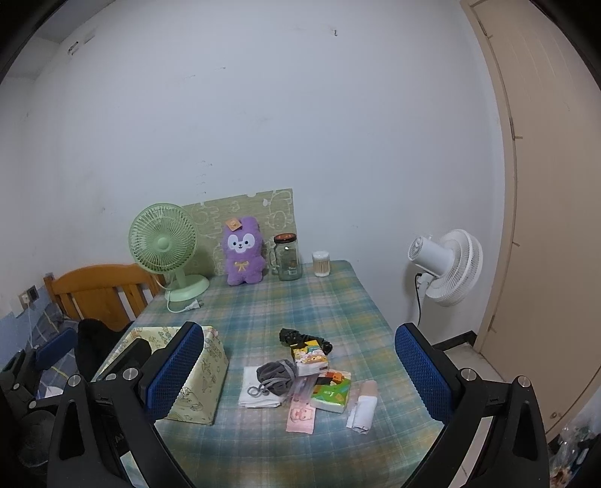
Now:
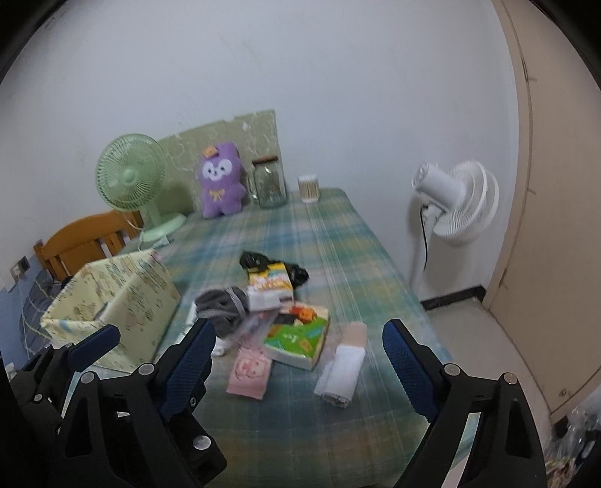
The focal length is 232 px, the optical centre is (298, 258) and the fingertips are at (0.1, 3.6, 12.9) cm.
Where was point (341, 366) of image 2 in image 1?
[362, 409]
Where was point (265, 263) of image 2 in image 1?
[301, 339]
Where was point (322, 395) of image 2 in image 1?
[352, 427]
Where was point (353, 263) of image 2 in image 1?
[363, 336]
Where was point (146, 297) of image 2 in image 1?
[211, 366]
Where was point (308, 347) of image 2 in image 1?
[341, 398]
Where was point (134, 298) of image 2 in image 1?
[205, 368]
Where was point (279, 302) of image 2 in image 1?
[318, 370]
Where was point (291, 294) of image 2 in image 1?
[327, 364]
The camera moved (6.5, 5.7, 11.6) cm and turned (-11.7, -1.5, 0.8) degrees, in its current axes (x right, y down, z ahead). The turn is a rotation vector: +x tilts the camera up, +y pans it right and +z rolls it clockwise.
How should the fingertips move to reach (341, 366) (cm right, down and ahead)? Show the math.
Match in image 1: (362, 409)
Lens distortion: too large to triangulate
Depth by eye ≈ 20.1 cm
Right of the camera ≈ 4.1 cm
Down from the camera ≈ 10.3 cm
Offset = (right, down, depth) - fingertips = (4.1, 10.3, 20.1) - (0.1, 3.6, 12.9) = (4.0, 6.7, 7.2) cm
Between the fingers? no
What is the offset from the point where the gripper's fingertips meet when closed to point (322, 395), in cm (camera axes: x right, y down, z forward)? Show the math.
Match in image 1: (352, 427)
Lens distortion: too large to triangulate
Depth by eye ≈ 18.2 cm
Right of the camera ≈ 2.1 cm
Down from the camera ≈ 12.3 cm
Offset = (right, down, depth) - fingertips = (2.1, 12.3, 18.2) - (0.1, 3.6, 12.9) = (2.0, 8.7, 5.3) cm
Between the fingers? no
